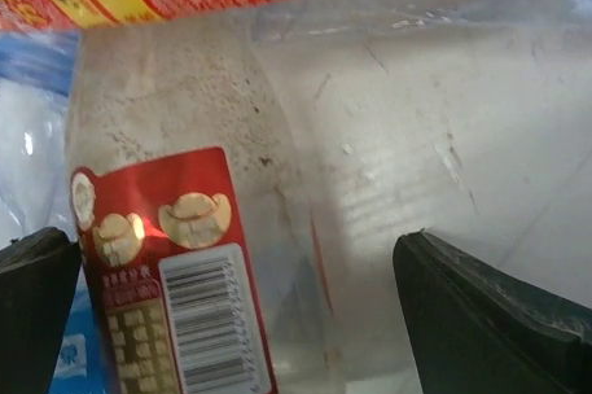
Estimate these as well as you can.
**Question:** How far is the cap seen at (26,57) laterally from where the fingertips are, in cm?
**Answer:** Left by 6.3 cm.

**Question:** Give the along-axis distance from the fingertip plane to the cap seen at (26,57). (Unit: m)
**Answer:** 0.054 m.

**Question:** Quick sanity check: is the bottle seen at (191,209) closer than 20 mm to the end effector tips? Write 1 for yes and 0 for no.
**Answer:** 0

